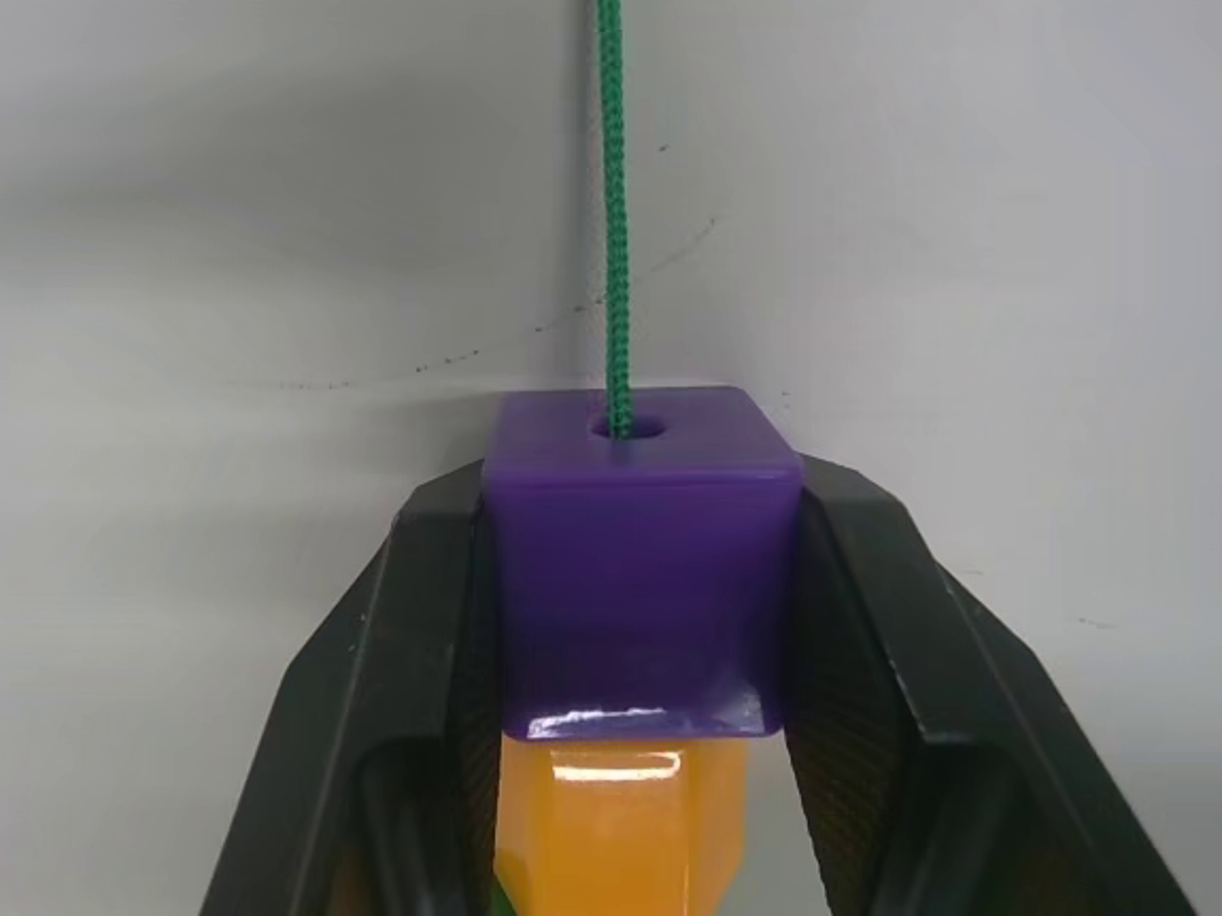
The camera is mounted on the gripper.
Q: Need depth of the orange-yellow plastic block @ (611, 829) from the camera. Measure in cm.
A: 9.2
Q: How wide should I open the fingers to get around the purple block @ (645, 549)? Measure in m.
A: 0.027
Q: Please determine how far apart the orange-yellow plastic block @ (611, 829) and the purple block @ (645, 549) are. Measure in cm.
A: 3.8
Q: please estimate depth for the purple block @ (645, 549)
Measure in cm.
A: 7.6
